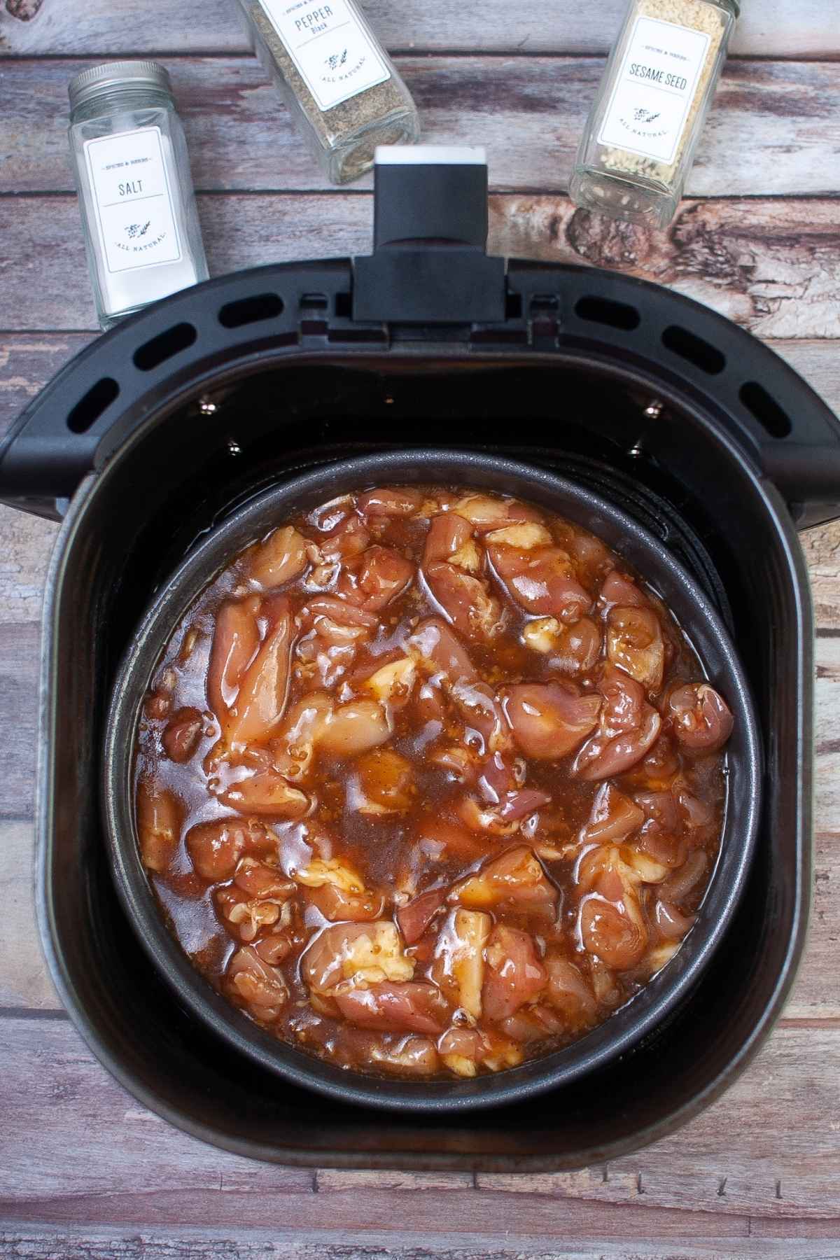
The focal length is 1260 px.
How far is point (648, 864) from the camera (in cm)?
46.3
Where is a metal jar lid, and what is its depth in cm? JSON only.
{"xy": [117, 80], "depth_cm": 47.6}
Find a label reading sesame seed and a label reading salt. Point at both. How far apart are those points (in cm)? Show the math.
Label reading sesame seed: at (655, 88), depth ≈ 47.9 cm
Label reading salt: at (132, 199), depth ≈ 48.4 cm
Difference across the image ≈ 20.5 cm
Depth difference = 48.4 - 47.9 = 0.5 cm
Total distance = sqrt(difference across the image^2 + depth difference^2) = sqrt(20.5^2 + 0.5^2) = 20.5 cm
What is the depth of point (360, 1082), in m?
0.455
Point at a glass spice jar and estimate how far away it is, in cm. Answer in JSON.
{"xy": [134, 188], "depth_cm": 48.4}
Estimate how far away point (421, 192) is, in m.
0.417
